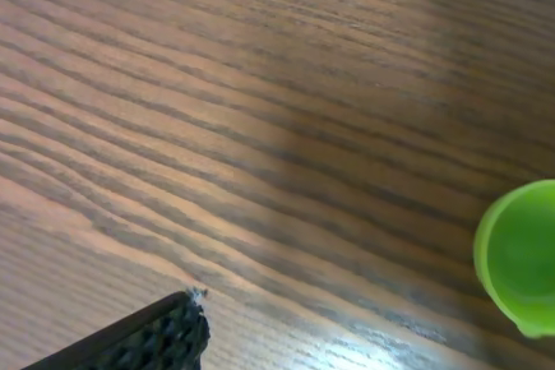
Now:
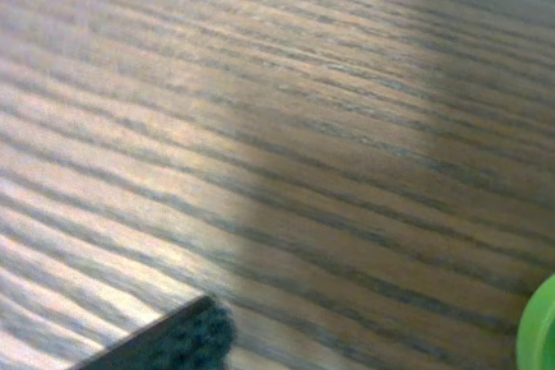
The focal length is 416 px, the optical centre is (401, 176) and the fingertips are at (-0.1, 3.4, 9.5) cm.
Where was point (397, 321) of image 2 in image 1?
[402, 223]
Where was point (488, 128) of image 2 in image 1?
[474, 76]
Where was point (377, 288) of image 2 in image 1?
[386, 198]
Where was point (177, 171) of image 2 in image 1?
[228, 108]
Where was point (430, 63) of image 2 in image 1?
[430, 25]
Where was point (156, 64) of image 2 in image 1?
[208, 22]
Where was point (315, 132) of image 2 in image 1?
[338, 78]
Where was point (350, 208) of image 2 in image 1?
[365, 138]
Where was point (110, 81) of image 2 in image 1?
[171, 35]
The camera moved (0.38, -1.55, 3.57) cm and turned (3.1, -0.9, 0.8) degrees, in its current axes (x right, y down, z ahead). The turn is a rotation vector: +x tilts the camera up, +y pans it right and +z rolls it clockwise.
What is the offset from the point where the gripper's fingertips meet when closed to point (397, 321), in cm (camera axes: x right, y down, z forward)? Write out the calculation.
In image 1: (402, 223)
Lens distortion: small
With the camera's turn undone = (402, 223) rotated by (-3.1, 0.9, -0.8) degrees = (409, 246)
Shift in y = 246 - 321 = -75 px
Pixels from centre = 246 - 176 = 70 px
Depth = (focal length * move down - pixels from centre * move ahead) / shift = (416 * (-1.55) - 70 * 3.57) / (-75) = (-644.8 - 249.9) / (-75) = -894.7 / (-75) = 11.9 cm
Right of the camera = (x - centre x) * depth / focal length = (397 - 401) * 11.9 / 416 = -0.1 cm
Down from the camera = (y - centre y) * depth / focal length = (321 - 176) * 11.9 / 416 = 4.1 cm
From the fingertips = (right, down, depth) - fingertips = (-0.1, 4.1, 11.9) - (-0.1, 3.4, 9.5) = (0.0, 0.7, 2.4) cm
Between the fingers? no
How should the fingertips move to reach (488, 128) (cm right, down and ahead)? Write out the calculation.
In image 1: (474, 76)
Lens distortion: small
With the camera's turn undone = (474, 76) rotated by (-3.1, 0.9, -0.8) degrees = (479, 98)
Shift in y = 98 - 128 = -30 px
Pixels from centre = 98 - 176 = -78 px
Depth = (focal length * move down - pixels from centre * move ahead) / shift = (416 * (-1.55) - (-78) * 3.57) / (-30) = (-644.8 - (-278.46)) / (-30) = -366.34 / (-30) = 12.2 cm
Right of the camera = (x - centre x) * depth / focal length = (488 - 401) * 12.2 / 416 = 2.6 cm
Down from the camera = (y - centre y) * depth / focal length = (128 - 176) * 12.2 / 416 = -1.4 cm
From the fingertips = (right, down, depth) - fingertips = (2.6, -1.4, 12.2) - (-0.1, 3.4, 9.5) = (2.7, -4.8, 2.7) cm
Between the fingers? no
